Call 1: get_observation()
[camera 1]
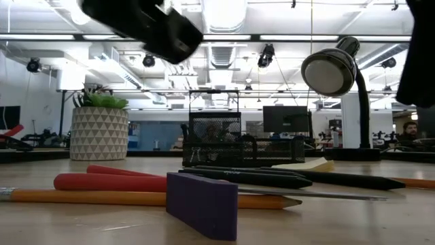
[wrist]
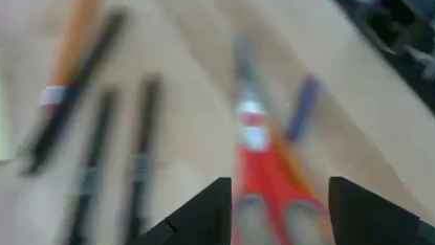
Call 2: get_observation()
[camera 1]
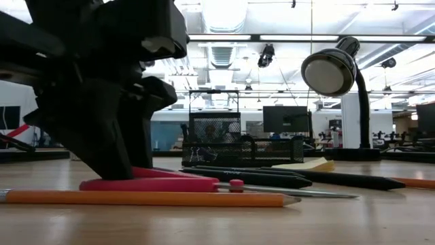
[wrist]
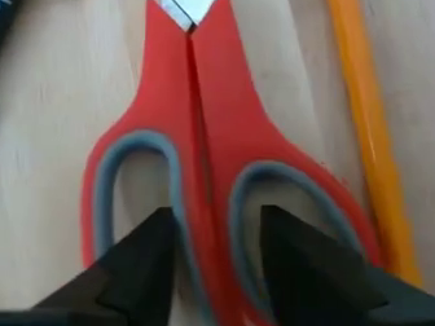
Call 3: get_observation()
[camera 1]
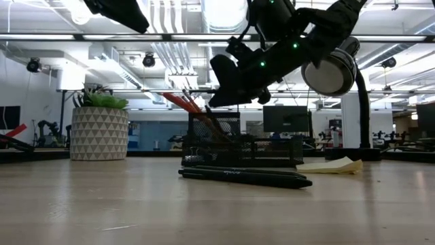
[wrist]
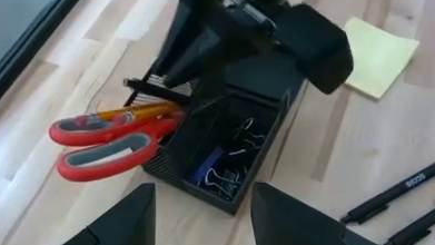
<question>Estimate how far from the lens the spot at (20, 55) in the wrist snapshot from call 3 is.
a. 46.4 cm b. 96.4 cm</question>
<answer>a.</answer>
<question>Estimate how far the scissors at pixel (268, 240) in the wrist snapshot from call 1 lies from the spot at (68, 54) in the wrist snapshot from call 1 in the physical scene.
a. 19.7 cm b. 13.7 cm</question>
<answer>a.</answer>
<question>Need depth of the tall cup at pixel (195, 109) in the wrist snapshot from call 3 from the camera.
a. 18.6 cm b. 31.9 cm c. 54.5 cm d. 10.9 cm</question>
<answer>b.</answer>
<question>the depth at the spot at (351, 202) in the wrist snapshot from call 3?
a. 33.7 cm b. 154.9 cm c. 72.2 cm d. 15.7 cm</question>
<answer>a.</answer>
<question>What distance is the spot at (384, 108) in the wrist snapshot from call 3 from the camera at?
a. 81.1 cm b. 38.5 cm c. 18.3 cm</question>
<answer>b.</answer>
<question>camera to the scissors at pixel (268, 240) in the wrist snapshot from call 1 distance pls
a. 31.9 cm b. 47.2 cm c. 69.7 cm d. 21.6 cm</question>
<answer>d.</answer>
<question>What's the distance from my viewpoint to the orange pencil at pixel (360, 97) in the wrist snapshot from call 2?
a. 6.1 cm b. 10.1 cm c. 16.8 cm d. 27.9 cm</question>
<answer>b.</answer>
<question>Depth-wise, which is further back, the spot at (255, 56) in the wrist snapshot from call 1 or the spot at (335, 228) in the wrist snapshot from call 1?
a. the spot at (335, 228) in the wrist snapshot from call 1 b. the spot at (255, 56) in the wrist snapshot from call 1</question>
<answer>b.</answer>
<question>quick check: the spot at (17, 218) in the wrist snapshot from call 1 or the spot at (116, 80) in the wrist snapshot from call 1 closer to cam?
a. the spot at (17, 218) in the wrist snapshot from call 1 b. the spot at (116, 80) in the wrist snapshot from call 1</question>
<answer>a.</answer>
